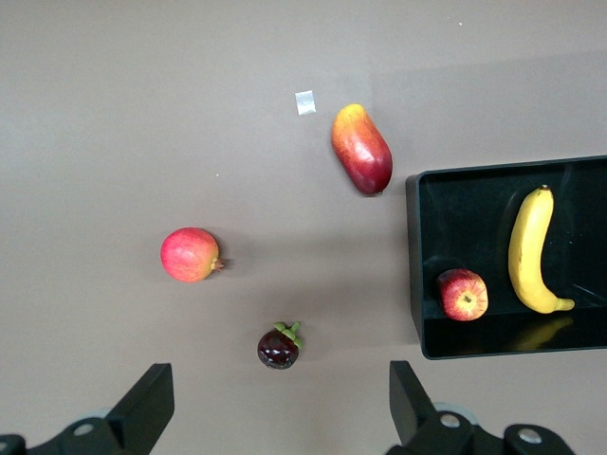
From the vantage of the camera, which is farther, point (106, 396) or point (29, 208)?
point (106, 396)

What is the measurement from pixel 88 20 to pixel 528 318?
2.472 feet

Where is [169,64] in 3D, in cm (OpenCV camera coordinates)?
(-19.0, -23.2, 50.7)

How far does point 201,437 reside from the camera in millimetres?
622

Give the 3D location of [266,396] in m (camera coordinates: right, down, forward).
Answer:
(-0.065, 0.271, 0.600)

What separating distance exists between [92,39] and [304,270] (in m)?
0.441

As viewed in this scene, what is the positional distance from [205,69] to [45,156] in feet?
0.895

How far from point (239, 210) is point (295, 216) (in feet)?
0.272

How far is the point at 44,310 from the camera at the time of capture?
1.932 feet

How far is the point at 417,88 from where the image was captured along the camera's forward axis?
49.8 centimetres

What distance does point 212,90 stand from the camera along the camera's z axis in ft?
1.675

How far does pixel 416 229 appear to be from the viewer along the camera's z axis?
1.484 feet

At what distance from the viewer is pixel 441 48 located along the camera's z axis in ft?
1.598

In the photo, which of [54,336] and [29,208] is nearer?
[29,208]

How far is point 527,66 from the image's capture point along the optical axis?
487 millimetres

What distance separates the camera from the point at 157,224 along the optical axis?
552mm

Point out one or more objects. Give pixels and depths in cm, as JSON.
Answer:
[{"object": "small pale square marker", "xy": [305, 101], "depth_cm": 50.8}, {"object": "apple", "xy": [462, 295], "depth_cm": 48.7}, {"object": "banana", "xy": [532, 249], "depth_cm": 50.1}, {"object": "box", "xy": [414, 257], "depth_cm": 48.3}]

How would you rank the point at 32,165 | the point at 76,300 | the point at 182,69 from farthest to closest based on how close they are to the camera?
the point at 76,300, the point at 32,165, the point at 182,69
